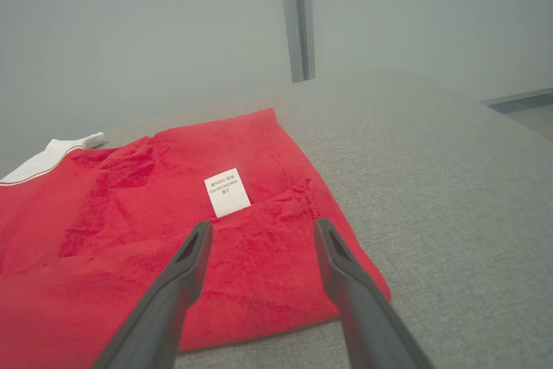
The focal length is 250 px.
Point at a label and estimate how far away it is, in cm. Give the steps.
Location: (227, 192)
Opposite edges: (219, 174), (234, 211)
Span in the image = sqrt((234 - 219)^2 + (211 - 174)^2) = 40 px
Actual span ≈ 2.9 cm
Distance from the camera = focal length * actual span / span in the image = 250 * 2.9 / 40 = 18.1 cm
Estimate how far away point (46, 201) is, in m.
0.24
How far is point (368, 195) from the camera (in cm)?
18.8
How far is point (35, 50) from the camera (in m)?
0.56
